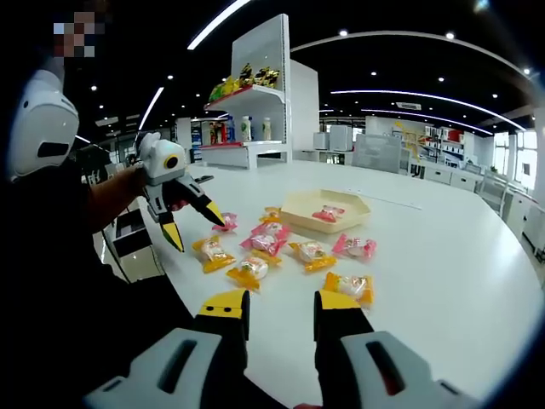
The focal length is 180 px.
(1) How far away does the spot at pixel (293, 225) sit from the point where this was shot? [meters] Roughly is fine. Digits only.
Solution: 0.37
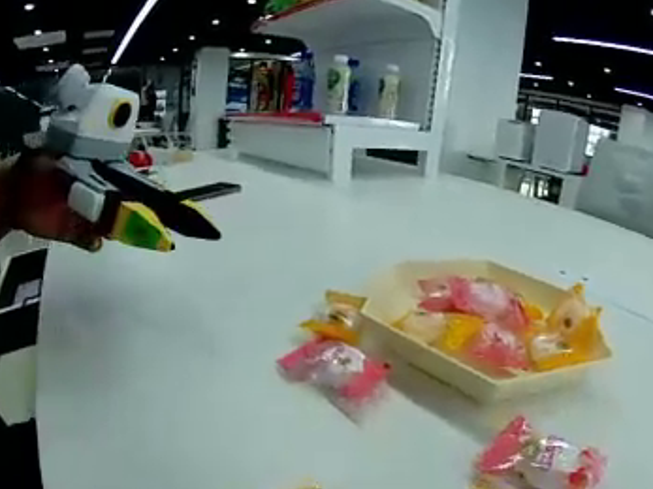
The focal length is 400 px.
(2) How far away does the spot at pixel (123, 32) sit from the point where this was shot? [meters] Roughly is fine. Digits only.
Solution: 5.42
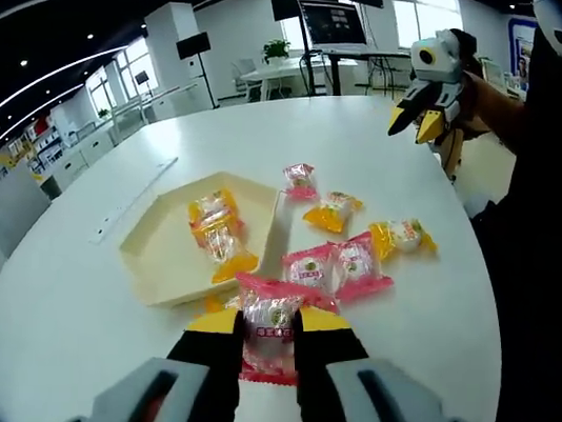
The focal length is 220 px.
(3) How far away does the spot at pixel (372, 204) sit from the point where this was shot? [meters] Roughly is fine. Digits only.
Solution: 0.27
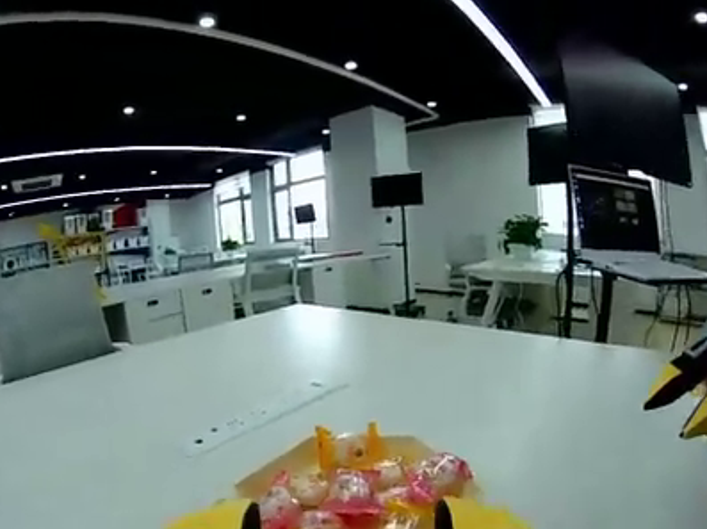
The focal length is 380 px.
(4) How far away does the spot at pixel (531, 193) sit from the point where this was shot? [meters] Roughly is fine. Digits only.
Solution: 4.42
